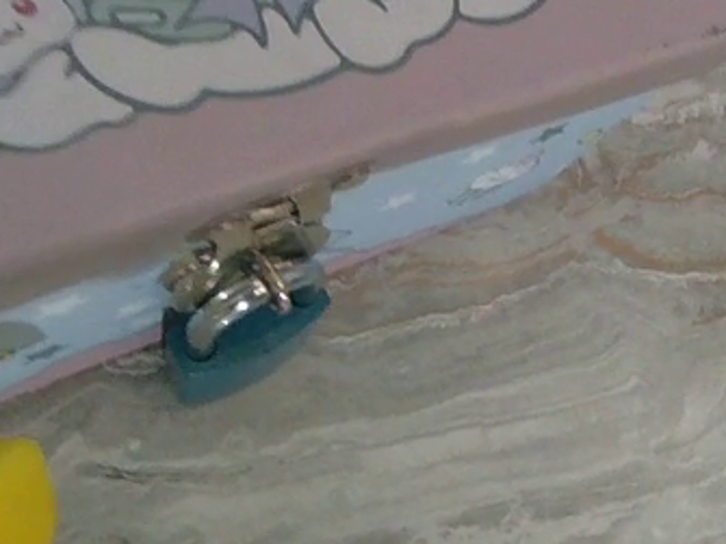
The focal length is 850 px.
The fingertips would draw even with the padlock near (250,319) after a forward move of 0.030 meters.
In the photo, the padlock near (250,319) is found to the left of the gripper.
